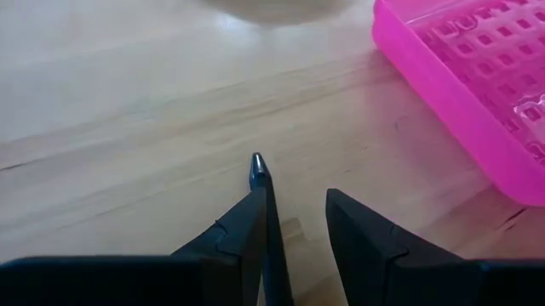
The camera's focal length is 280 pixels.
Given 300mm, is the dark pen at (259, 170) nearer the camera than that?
Yes

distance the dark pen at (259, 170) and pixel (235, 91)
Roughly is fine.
52mm

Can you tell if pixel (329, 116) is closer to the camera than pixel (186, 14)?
Yes

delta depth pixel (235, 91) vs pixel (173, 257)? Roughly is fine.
120mm farther.

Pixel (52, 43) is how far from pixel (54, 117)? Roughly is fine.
About 52mm apart.

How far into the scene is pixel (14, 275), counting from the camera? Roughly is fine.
About 33mm from the camera.

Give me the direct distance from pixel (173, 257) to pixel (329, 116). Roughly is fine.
Close to 130mm.

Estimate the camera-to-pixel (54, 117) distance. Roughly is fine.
About 140mm.

